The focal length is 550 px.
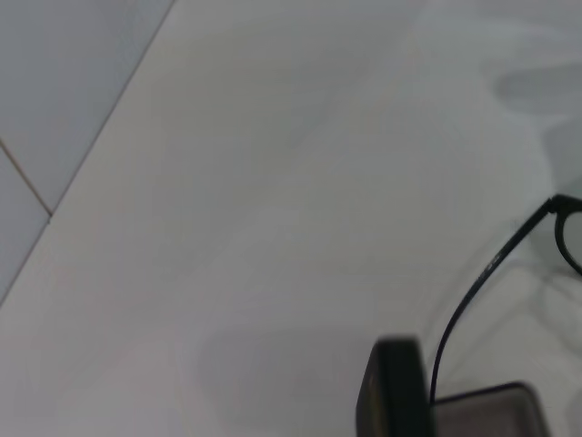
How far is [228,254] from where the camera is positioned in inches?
15.24

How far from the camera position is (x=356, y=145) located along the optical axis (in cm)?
44.4

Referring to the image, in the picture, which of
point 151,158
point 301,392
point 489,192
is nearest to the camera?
point 301,392

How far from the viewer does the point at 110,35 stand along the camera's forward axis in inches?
20.92

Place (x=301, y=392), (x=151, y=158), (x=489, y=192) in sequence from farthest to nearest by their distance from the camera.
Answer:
(x=151, y=158)
(x=489, y=192)
(x=301, y=392)

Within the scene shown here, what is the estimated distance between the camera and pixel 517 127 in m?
0.43

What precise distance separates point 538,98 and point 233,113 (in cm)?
25.5

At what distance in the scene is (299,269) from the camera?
0.37 metres

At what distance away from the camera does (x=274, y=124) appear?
1.579 ft

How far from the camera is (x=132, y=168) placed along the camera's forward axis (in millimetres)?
470

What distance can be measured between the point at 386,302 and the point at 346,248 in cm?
5.1

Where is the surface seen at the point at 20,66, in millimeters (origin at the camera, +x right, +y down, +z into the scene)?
(-193, -113, 408)

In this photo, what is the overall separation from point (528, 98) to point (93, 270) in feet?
1.18

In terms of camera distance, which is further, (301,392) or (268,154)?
(268,154)

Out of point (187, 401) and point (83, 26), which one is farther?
point (83, 26)

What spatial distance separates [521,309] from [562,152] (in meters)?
0.14

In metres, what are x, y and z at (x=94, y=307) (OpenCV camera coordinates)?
(-0.128, 0.058, 0.375)

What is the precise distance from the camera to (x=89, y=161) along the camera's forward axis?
0.48 meters

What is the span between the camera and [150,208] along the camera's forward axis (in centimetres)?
43.3

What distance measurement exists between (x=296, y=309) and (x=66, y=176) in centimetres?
23.7

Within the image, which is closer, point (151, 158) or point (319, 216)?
point (319, 216)

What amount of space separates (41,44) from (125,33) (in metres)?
0.14

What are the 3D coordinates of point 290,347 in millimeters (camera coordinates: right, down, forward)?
(3, 75, 329)
